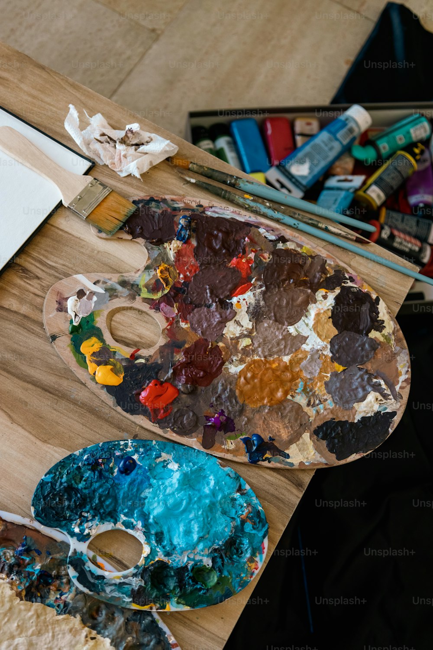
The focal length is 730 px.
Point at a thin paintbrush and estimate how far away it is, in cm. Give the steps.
Pixel: (268, 193)
Edge pixels: (171, 158), (373, 230)
Size in pixels = sqrt((373 - 171)**2 + (230 - 158)**2) = 214 px
Real size ~ 21.7 cm
Distance = focal length * real size / size in pixels = 730 * 21.7 / 214 = 74.0 cm
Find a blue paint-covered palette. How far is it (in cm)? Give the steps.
Pixel: (164, 520)
Edge pixels: (37, 485), (263, 557)
Size in pixels = sqrt((263 - 37)**2 + (557 - 485)**2) = 237 px
Real size ~ 20.8 cm
Distance = focal length * real size / size in pixels = 730 * 20.8 / 237 = 64.1 cm
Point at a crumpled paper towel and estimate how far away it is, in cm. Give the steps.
Pixel: (119, 144)
Edge pixels: (66, 127), (173, 154)
Size in pixels = sqrt((173 - 66)**2 + (154 - 127)**2) = 110 px
Real size ~ 11.1 cm
Distance = focal length * real size / size in pixels = 730 * 11.1 / 110 = 73.7 cm
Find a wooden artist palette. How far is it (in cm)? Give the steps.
Pixel: (238, 340)
Edge pixels: (62, 280), (407, 397)
Size in pixels = sqrt((407 - 62)**2 + (397 - 280)**2) = 364 px
Real size ~ 34.3 cm
Distance = focal length * real size / size in pixels = 730 * 34.3 / 364 = 68.8 cm
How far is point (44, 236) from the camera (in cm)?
71.3
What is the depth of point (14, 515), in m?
0.638
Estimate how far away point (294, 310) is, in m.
0.700
